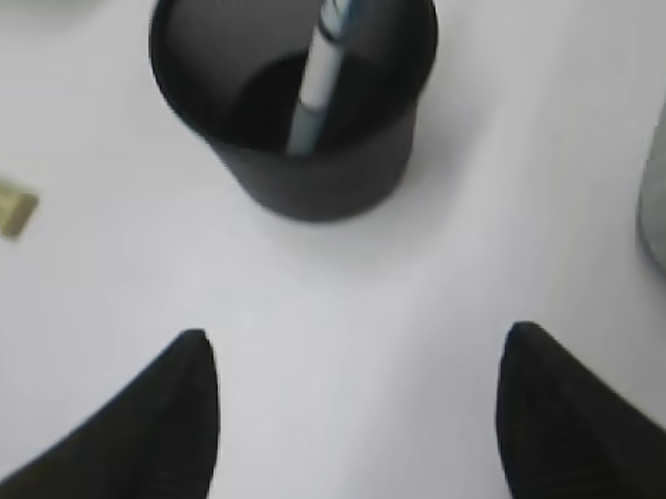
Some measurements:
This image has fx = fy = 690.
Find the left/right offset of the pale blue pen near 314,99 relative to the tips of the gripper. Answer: Roughly 1.2 cm to the left for the pale blue pen near 314,99.
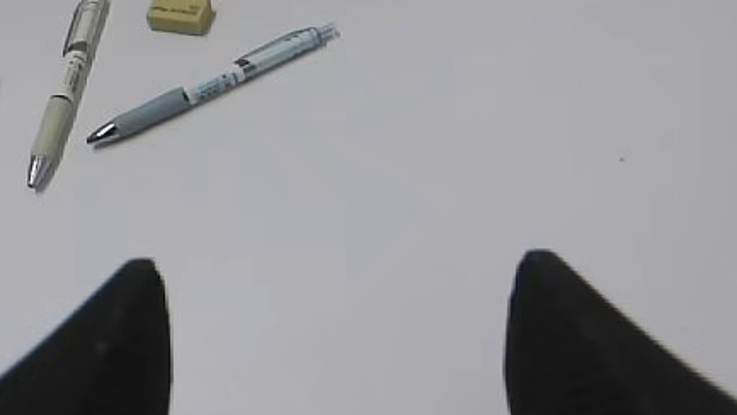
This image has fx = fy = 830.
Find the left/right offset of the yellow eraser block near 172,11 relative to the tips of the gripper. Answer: Roughly 8.6 cm to the left for the yellow eraser block near 172,11.
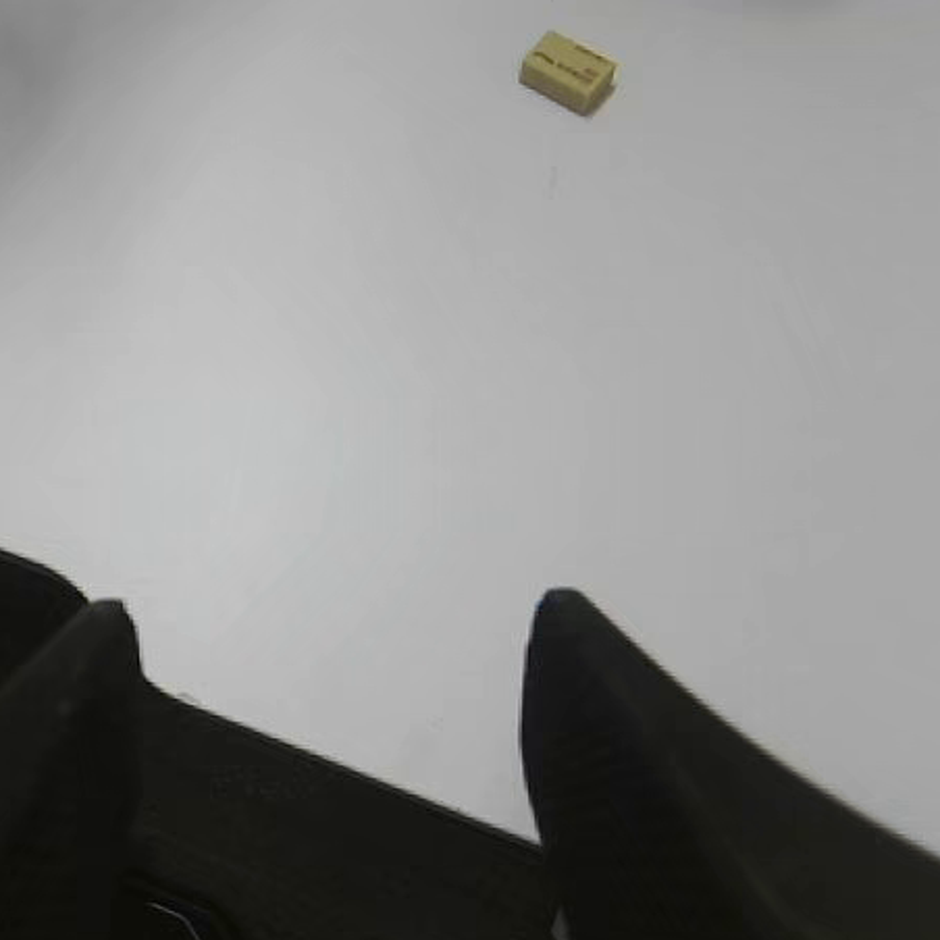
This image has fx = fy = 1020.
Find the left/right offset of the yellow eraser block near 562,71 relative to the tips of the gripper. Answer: Roughly 9.3 cm to the right for the yellow eraser block near 562,71.
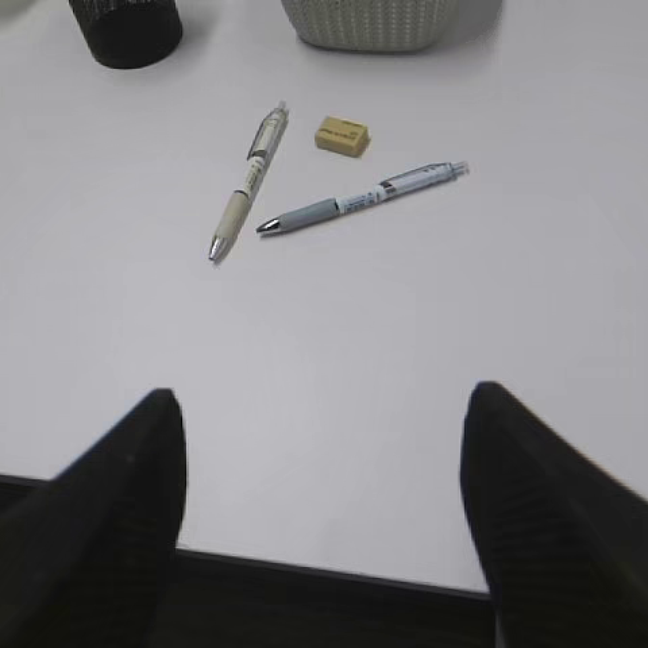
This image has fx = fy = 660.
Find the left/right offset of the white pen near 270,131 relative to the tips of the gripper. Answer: Roughly 3.1 cm to the left for the white pen near 270,131.
